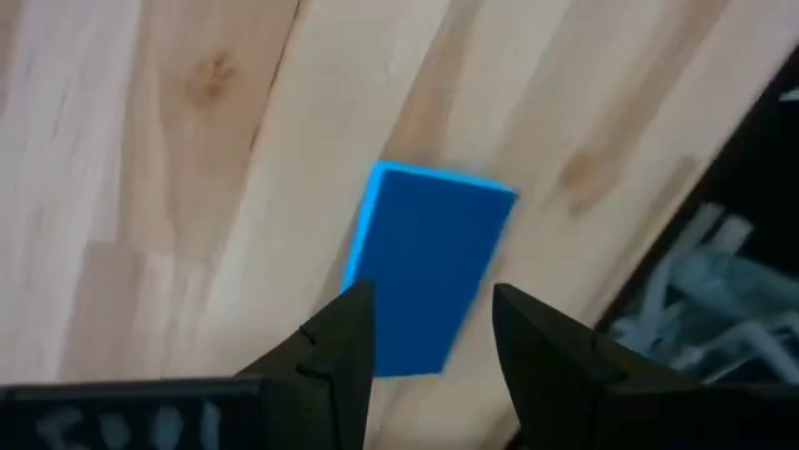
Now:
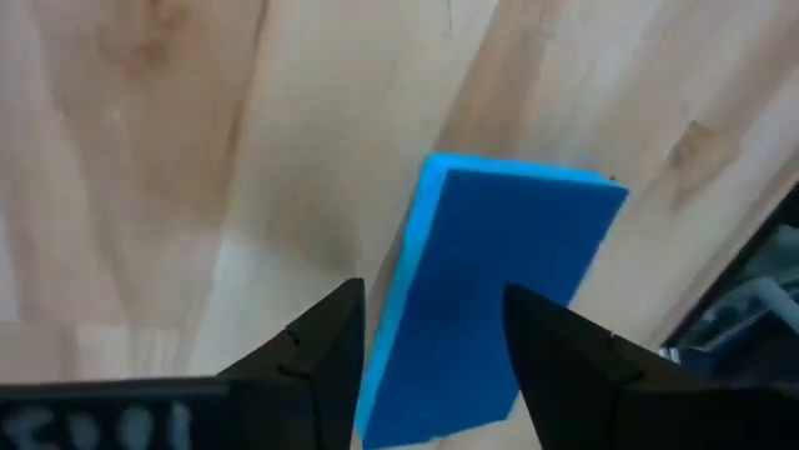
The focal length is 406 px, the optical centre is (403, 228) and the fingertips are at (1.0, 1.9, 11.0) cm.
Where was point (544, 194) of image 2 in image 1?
[454, 190]
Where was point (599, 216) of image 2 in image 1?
[496, 214]
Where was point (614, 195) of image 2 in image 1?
[506, 197]
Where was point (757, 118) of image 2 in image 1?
[629, 153]
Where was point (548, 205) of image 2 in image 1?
[457, 199]
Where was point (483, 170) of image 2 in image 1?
[408, 172]
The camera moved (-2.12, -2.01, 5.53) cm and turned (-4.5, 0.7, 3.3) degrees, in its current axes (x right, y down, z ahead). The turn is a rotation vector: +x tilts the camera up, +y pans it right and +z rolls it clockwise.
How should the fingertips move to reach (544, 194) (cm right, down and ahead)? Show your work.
In image 1: (454, 190)
Lens distortion: small
Corrected for the turn = (454, 190) rotated by (4.5, -0.7, -3.3) degrees = (446, 155)
Parallax in x = 446 - 544 = -98 px
Pixels from centre = 446 - 403 = 43 px
Depth = (focal length * move right - pixels from centre * move ahead) / parallax = (406 * (-2.12) - 43 * 5.53) / (-98) = (-860.72 - 237.79) / (-98) = -1098.51 / (-98) = 11.2 cm
Right of the camera = (x - centre x) * depth / focal length = (544 - 403) * 11.2 / 406 = 3.9 cm
Down from the camera = (y - centre y) * depth / focal length = (194 - 228) * 11.2 / 406 = -0.9 cm
From the fingertips = (right, down, depth) - fingertips = (3.9, -0.9, 11.2) - (1.0, 1.9, 11.0) = (2.9, -2.8, 0.2) cm
Is that point where the fingertips would close? no
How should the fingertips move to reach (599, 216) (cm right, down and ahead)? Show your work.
In image 1: (496, 214)
Lens distortion: small
Corrected for the turn = (496, 214) rotated by (4.5, -0.7, -3.3) degrees = (489, 177)
Parallax in x = 489 - 599 = -110 px
Pixels from centre = 489 - 403 = 86 px
Depth = (focal length * move right - pixels from centre * move ahead) / parallax = (406 * (-2.12) - 86 * 5.53) / (-110) = (-860.72 - 475.58) / (-110) = -1336.3 / (-110) = 12.1 cm
Right of the camera = (x - centre x) * depth / focal length = (599 - 403) * 12.1 / 406 = 5.8 cm
Down from the camera = (y - centre y) * depth / focal length = (216 - 228) * 12.1 / 406 = -0.4 cm
From the fingertips = (right, down, depth) - fingertips = (5.8, -0.4, 12.1) - (1.0, 1.9, 11.0) = (4.8, -2.3, 1.1) cm
Is that point where the fingertips would close? no
